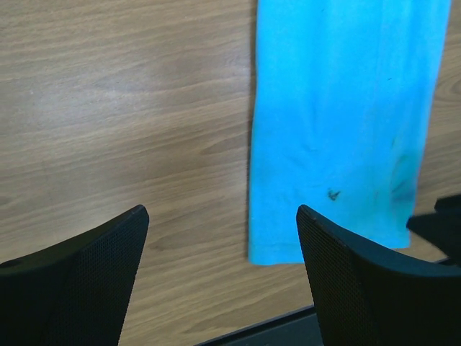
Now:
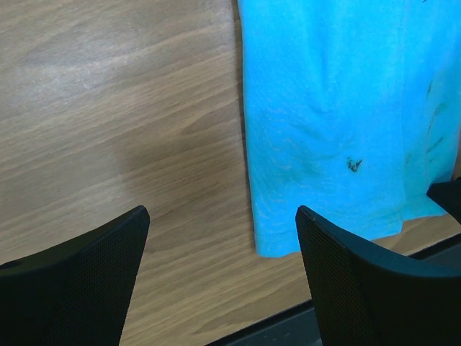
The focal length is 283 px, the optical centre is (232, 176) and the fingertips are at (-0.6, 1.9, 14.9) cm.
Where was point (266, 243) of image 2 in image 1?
[258, 252]
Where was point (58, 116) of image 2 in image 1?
[109, 128]
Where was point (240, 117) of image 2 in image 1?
[248, 146]
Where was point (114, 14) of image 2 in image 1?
[165, 61]
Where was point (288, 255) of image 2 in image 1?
[275, 265]
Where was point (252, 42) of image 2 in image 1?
[263, 92]
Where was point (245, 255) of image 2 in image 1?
[238, 263]
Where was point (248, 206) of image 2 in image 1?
[245, 219]
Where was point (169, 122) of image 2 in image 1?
[193, 143]
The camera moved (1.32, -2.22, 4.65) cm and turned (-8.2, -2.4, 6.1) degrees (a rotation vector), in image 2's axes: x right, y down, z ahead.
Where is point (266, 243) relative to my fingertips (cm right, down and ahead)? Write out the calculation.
Same point in image 1: (258, 252)
Lens distortion: small
Without the rotation = (258, 252) rotated by (8.2, 2.4, -6.1) degrees = (275, 207)
Disparity in y = 207 - 243 = -36 px
Pixels from centre = 207 - 176 = 31 px
Depth = (focal length * move down - pixels from centre * move ahead) / disparity = (283 * (-2.22) - 31 * 4.65) / (-36) = (-628.26 - 144.15) / (-36) = -772.41 / (-36) = 21.5 cm
Right of the camera = (x - centre x) * depth / focal length = (266 - 232) * 21.5 / 283 = 2.6 cm
Down from the camera = (y - centre y) * depth / focal length = (243 - 176) * 21.5 / 283 = 5.1 cm
From the fingertips = (right, down, depth) - fingertips = (2.6, 5.1, 21.5) - (-0.6, 1.9, 14.9) = (3.2, 3.2, 6.6) cm
If I closed now, would that point be between the fingertips? no
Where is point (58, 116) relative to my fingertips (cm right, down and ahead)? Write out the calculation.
Same point in image 1: (109, 128)
Lens distortion: small
Without the rotation = (109, 128) rotated by (8.2, 2.4, -6.1) degrees = (113, 99)
Disparity in x = 113 - 58 = 55 px
Pixels from centre = 113 - 232 = -119 px
Depth = (focal length * move right - pixels from centre * move ahead) / disparity = (283 * 1.32 - (-119) * 4.65) / 55 = (373.56 - (-553.35)) / 55 = 926.91 / 55 = 16.9 cm
Right of the camera = (x - centre x) * depth / focal length = (58 - 232) * 16.9 / 283 = -10.4 cm
Down from the camera = (y - centre y) * depth / focal length = (116 - 176) * 16.9 / 283 = -3.6 cm
From the fingertips = (right, down, depth) - fingertips = (-10.4, -3.6, 16.9) - (-0.6, 1.9, 14.9) = (-9.8, -5.5, 2.0) cm
If I closed now, would that point be between the fingertips? no
